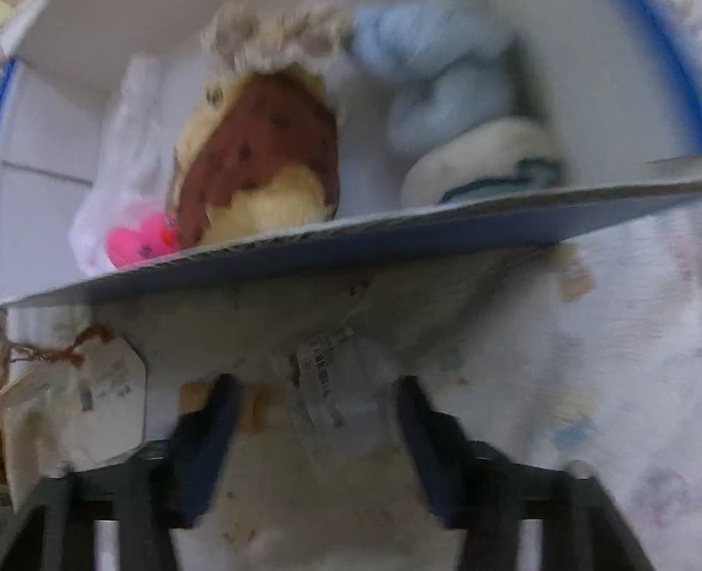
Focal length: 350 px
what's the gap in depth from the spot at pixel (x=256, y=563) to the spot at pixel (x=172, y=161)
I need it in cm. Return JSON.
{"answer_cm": 6.9}
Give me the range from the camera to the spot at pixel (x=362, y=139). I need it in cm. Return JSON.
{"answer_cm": 15.6}
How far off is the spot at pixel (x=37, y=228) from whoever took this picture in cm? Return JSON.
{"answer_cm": 19.1}
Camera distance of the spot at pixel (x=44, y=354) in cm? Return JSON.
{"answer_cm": 23.1}
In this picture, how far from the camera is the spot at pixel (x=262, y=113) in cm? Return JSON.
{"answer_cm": 10.4}
